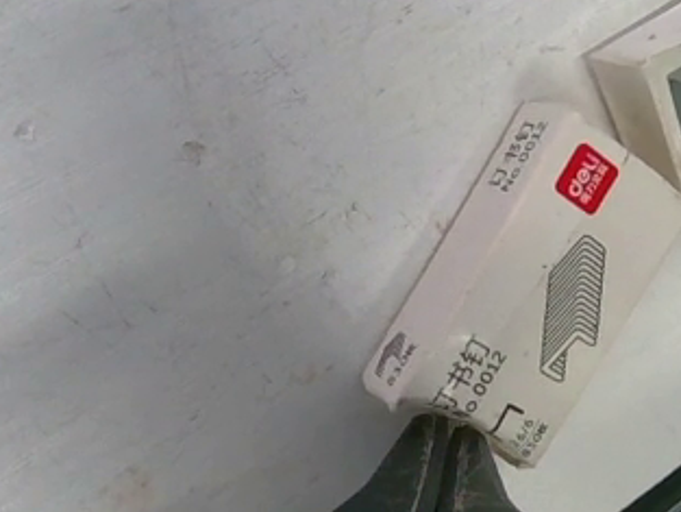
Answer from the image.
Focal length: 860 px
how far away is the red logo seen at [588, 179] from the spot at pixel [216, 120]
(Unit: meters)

0.054 m

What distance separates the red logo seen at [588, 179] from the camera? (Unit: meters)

0.127 m

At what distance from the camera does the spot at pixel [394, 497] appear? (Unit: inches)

4.1 in

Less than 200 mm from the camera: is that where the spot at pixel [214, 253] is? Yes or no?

yes

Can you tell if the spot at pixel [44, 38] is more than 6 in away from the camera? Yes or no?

no

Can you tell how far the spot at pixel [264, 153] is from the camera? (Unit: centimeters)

12.7 cm

